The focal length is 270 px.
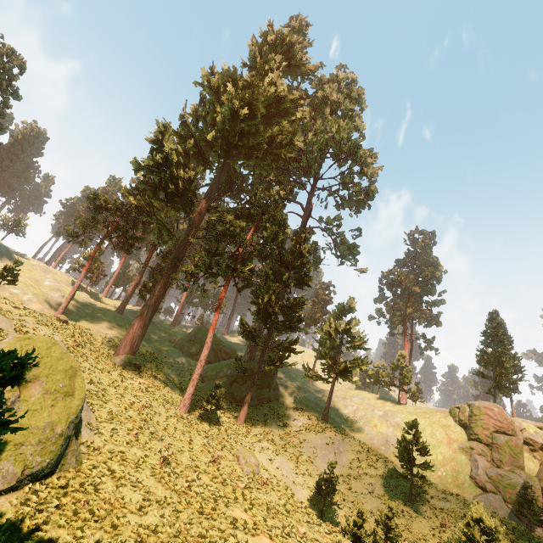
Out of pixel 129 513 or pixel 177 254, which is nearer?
pixel 129 513

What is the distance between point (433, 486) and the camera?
83.9 ft

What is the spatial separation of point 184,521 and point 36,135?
312 ft

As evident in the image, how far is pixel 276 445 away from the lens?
82.8 ft

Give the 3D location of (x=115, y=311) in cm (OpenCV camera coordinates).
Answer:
(-2500, 647, 4359)

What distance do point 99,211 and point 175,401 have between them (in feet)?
85.5

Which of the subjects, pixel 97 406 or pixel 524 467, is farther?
pixel 524 467

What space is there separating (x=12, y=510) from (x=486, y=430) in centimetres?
4202

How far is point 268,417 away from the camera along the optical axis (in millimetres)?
30172

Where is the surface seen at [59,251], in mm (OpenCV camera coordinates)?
(-53165, -5008, 68188)

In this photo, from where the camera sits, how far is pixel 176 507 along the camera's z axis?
12812 mm

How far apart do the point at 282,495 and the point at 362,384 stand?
58831mm

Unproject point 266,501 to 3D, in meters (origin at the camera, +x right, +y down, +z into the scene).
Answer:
(-0.29, 14.15, 16.67)

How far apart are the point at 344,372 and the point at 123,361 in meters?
24.8

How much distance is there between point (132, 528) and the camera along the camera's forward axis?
10727 mm

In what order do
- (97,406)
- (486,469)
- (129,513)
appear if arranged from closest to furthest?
1. (129,513)
2. (97,406)
3. (486,469)

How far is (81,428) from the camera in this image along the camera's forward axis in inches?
560

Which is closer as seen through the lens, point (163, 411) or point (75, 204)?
point (163, 411)

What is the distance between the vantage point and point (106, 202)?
113 feet

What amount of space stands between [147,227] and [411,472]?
42.5m

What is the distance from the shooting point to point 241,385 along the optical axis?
3334 cm

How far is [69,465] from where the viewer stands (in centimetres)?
1187

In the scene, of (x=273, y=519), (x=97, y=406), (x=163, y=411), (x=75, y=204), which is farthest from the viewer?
(x=75, y=204)
